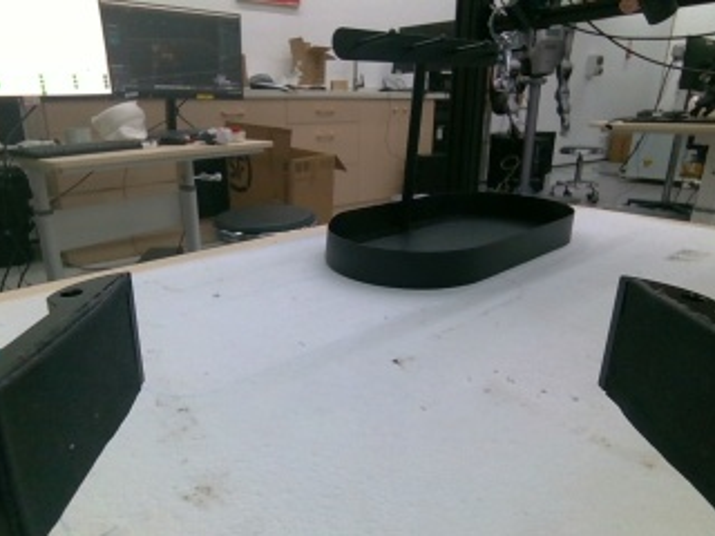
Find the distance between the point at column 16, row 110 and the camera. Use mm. 1480 mm from the camera.
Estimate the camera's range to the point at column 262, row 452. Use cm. It's 18.8 cm away.
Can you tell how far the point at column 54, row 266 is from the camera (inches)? About 63.9 in from the camera.
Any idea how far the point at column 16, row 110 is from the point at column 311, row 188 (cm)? Estimated: 123.3 cm.
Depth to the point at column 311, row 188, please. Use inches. I'd say 91.7 in.
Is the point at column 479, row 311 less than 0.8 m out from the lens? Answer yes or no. Yes
